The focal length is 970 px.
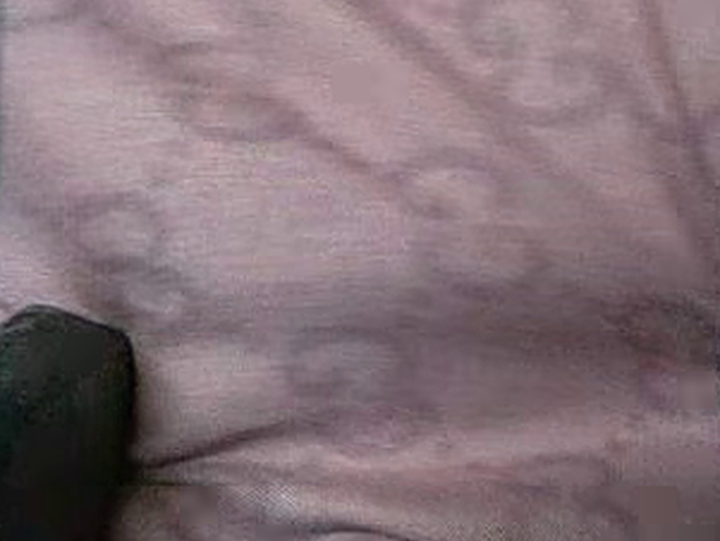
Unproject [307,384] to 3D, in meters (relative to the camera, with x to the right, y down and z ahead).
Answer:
(-0.005, 0.011, 0.098)

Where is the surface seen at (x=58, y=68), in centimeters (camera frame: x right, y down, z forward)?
(-3.2, -2.2, 10.6)

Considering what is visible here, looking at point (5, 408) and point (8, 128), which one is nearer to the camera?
point (5, 408)

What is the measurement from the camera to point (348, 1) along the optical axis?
105mm

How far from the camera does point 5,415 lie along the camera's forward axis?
73mm

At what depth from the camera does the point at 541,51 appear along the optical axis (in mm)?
102

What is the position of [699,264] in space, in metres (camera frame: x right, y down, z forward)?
(0.035, -0.001, 0.099)

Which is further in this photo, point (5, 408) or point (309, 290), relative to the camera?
point (309, 290)

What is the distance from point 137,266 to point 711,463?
0.060 meters

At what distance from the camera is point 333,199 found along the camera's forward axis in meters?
0.099

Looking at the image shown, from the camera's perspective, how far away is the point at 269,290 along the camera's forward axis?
9.8 cm

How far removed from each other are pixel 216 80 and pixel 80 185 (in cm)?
1.8

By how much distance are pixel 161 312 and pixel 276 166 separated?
0.019m

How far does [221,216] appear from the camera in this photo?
0.099m

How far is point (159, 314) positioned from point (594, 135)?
0.048 meters

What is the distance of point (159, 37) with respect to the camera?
0.105 metres

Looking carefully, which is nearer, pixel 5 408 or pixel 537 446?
pixel 5 408

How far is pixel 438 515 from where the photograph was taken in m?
0.093

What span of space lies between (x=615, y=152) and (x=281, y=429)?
0.044 m

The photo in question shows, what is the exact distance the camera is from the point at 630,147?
99 millimetres

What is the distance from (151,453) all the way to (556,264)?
45 millimetres
